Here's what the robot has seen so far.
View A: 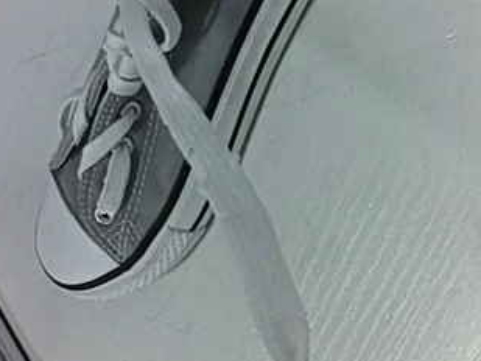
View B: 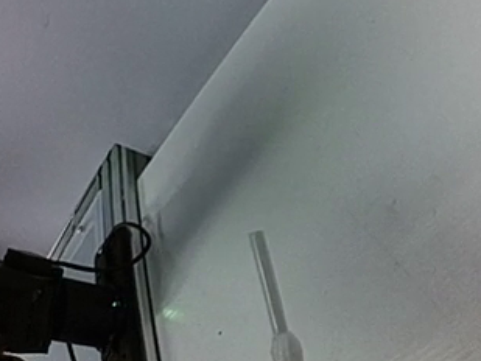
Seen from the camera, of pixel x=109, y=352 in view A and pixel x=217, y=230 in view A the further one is pixel x=109, y=352 in view A.
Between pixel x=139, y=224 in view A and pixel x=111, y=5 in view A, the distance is 153 mm.
